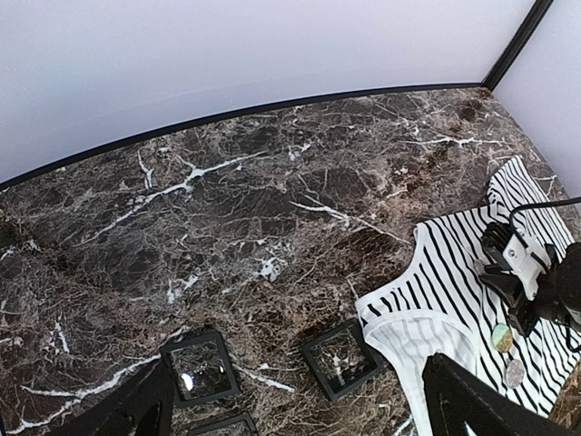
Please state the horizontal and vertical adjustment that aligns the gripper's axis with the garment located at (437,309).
right: 19 cm and down: 16 cm
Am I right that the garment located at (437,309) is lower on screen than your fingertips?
no
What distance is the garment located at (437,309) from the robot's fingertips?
33 cm
